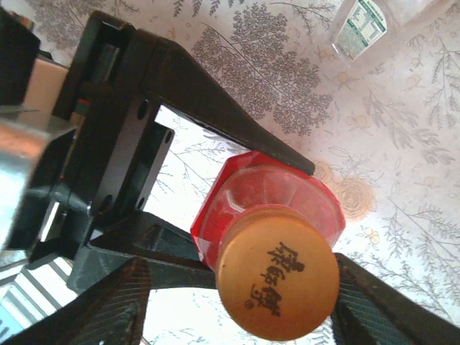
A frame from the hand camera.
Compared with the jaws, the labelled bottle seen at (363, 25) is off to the right.
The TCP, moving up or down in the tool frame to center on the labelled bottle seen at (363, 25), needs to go 7.8 cm up.
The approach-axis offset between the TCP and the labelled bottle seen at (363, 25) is 16.8 cm.
